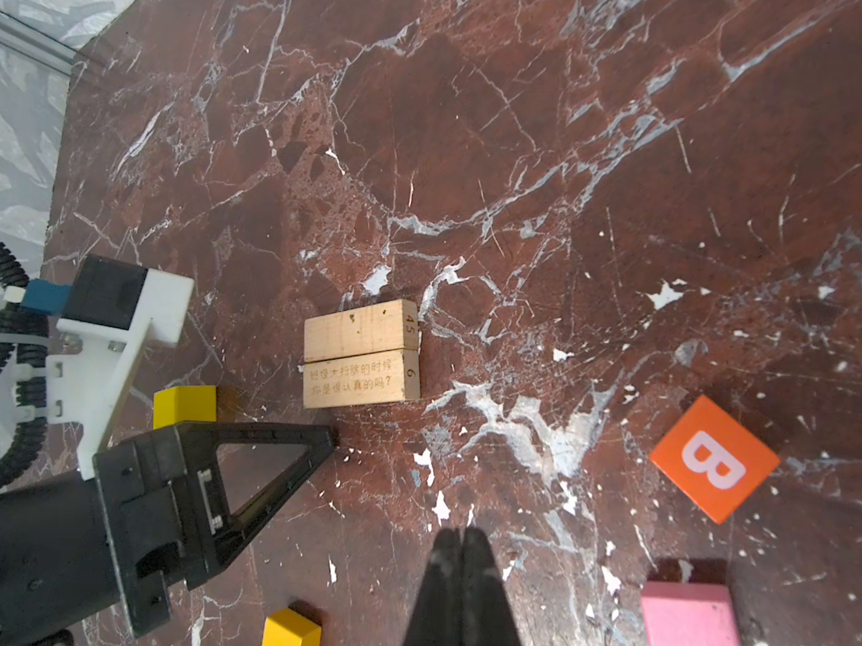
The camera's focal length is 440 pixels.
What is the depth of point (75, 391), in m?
0.197
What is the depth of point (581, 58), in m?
0.217
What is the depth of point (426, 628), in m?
0.066
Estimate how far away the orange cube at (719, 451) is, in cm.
14.7
